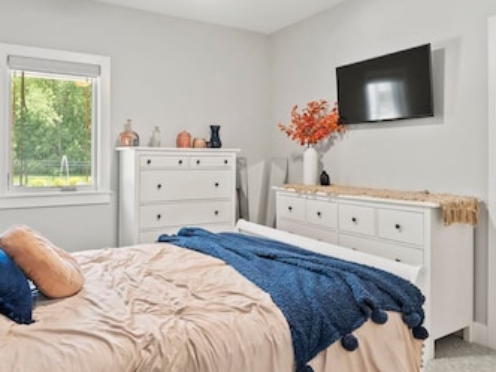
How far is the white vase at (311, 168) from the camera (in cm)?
413.3
